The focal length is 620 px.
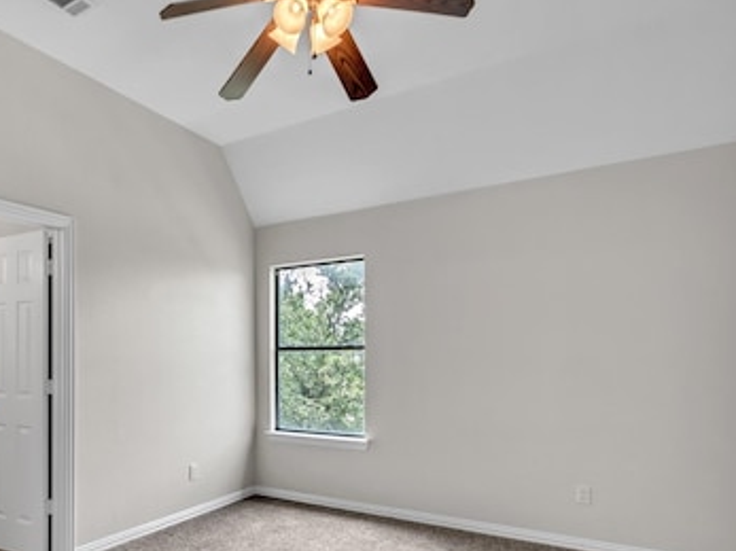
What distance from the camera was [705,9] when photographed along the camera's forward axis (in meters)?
3.42

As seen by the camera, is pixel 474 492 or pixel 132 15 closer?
pixel 132 15

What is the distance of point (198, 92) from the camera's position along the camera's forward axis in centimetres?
391

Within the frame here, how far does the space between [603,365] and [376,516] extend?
74.6 inches

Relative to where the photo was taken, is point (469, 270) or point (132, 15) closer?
point (132, 15)

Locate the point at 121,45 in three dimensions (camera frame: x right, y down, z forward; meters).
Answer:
(-1.37, -1.27, 3.32)

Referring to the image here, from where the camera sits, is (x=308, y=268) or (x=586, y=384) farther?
(x=308, y=268)

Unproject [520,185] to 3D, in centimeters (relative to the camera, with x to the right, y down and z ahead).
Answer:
(95, -57, 442)

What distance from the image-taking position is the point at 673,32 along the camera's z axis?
3559mm

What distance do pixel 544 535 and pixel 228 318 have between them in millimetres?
2709

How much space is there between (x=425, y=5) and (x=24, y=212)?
2.30 meters

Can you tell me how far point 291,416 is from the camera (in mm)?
5137

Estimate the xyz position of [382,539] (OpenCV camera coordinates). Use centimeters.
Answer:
(8, 176, 404)

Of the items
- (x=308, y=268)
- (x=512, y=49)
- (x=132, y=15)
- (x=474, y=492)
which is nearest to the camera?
(x=132, y=15)

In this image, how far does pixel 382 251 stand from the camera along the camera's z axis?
4.80 meters

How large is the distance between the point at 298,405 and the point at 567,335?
2148mm

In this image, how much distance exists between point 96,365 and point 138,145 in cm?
152

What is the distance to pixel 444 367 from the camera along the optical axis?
454 centimetres

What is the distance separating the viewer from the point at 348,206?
4915 millimetres

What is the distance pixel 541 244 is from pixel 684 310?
873 millimetres

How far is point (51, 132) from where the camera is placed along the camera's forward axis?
11.1ft

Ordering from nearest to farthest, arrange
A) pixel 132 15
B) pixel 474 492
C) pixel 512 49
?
1. pixel 132 15
2. pixel 512 49
3. pixel 474 492

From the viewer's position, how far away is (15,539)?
338 centimetres
